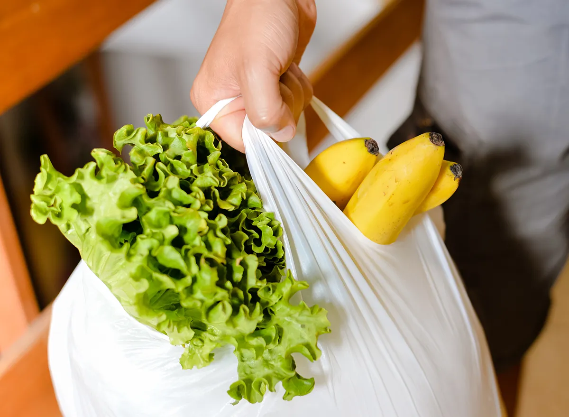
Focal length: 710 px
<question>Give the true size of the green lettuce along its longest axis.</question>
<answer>around 23.0 cm</answer>
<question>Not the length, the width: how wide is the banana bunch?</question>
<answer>around 11.7 cm</answer>
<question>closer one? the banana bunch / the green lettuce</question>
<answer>the green lettuce</answer>
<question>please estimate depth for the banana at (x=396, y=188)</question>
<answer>around 55.9 cm</answer>
